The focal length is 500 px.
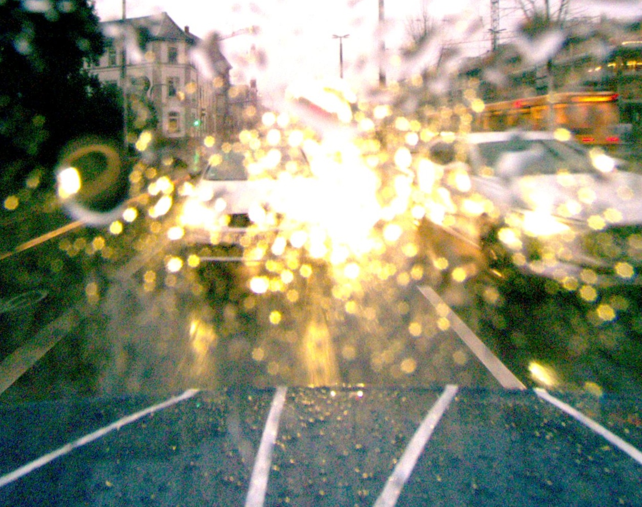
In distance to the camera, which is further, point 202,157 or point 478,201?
point 202,157

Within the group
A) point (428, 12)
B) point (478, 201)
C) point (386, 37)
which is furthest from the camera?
point (386, 37)

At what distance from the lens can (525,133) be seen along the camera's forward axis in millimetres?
26286

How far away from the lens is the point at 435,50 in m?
19.6

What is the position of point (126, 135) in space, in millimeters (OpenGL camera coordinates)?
(-6580, 3888, -16156)

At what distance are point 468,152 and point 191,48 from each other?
2085 inches

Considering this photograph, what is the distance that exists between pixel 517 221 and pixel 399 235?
2.83m

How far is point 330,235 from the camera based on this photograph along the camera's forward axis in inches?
219

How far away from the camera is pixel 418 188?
776 centimetres

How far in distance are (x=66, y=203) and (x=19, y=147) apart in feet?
7.54

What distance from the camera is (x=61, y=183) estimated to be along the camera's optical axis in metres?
10.1

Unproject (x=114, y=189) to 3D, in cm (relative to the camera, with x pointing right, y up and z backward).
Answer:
(-563, 170, -1332)

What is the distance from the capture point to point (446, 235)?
664 centimetres

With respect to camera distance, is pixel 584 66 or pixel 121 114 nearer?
pixel 121 114

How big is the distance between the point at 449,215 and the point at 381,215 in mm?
3405

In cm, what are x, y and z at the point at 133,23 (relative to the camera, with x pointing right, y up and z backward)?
(-2309, 2784, -5600)

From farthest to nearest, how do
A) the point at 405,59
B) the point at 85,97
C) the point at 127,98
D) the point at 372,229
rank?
the point at 405,59 > the point at 127,98 > the point at 85,97 > the point at 372,229

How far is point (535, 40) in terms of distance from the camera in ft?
35.3

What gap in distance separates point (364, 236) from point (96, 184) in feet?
24.6

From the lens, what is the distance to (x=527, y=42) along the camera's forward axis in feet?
35.5

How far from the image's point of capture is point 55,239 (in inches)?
317

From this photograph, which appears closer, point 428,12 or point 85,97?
point 85,97

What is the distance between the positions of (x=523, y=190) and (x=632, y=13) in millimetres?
76185
